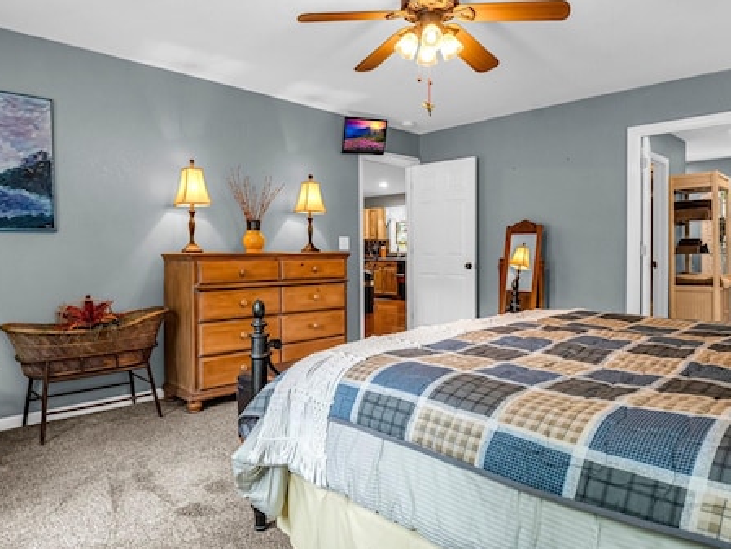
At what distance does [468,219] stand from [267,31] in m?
2.89

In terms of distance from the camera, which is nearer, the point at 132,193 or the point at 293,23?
the point at 293,23

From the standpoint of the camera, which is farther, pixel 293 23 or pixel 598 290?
pixel 598 290

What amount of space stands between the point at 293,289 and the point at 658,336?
261 cm

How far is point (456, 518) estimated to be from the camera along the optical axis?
4.35 ft

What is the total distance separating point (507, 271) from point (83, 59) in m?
3.90

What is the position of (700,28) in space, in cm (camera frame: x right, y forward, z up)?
(206, 309, 151)

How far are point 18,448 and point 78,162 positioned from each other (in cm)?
183

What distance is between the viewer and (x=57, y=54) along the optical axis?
11.2 feet

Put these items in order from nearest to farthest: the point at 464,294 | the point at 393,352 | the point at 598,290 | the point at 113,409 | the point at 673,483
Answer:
the point at 673,483 → the point at 393,352 → the point at 113,409 → the point at 598,290 → the point at 464,294

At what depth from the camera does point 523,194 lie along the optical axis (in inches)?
199

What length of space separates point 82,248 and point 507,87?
3.48 meters

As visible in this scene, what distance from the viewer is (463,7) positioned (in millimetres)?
2299

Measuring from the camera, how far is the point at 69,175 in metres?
3.50

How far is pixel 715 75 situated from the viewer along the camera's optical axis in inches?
152

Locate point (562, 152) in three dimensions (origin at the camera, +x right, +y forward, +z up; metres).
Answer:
(1.84, 4.74, 1.14)

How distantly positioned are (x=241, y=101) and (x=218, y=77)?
1.04 feet

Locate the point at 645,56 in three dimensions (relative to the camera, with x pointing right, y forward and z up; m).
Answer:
(1.97, 3.54, 1.53)

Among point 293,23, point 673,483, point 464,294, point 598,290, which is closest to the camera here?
point 673,483

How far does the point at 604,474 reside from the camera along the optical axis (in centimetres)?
110

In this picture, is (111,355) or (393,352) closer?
(393,352)

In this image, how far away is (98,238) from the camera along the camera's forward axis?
12.0 ft

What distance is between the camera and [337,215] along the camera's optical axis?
5.15 metres
